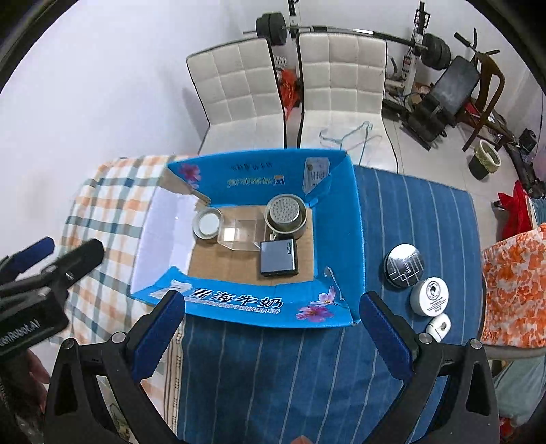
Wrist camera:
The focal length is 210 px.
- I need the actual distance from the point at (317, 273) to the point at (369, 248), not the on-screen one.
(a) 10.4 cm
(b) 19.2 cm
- a
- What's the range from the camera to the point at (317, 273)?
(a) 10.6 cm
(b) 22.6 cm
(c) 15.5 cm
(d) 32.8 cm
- d
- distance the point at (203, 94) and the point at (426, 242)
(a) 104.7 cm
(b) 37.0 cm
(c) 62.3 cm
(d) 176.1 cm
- a
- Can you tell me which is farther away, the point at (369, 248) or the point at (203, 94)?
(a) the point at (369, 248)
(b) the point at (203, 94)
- b
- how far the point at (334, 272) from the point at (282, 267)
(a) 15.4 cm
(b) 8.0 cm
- b
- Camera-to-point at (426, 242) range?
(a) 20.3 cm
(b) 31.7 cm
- b
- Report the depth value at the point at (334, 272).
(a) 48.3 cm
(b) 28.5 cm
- b
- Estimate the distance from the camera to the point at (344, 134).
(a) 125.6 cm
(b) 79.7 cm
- b
